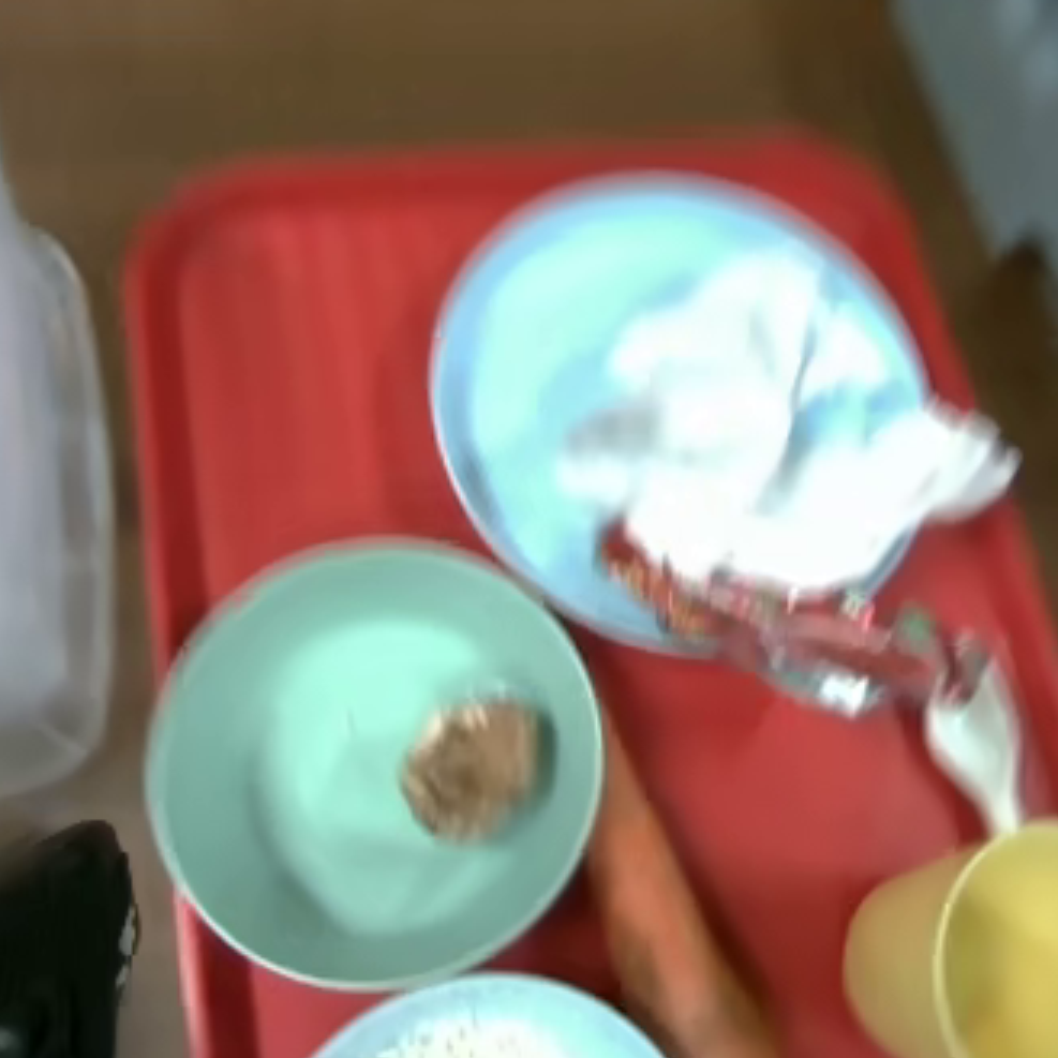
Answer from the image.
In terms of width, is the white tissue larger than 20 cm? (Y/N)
N
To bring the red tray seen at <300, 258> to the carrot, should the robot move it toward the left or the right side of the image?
right
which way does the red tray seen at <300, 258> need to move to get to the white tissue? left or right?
right
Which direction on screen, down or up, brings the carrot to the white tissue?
up
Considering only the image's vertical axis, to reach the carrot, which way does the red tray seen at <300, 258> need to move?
down
